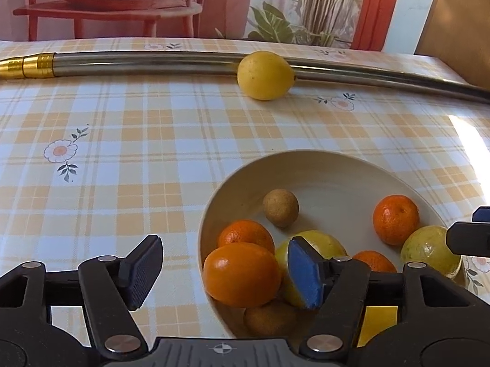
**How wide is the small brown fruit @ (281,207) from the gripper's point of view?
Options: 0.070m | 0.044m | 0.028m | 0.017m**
0.028m

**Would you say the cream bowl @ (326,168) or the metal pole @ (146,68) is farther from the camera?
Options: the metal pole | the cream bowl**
the metal pole

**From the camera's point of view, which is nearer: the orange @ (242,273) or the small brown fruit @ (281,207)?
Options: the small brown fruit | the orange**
the orange

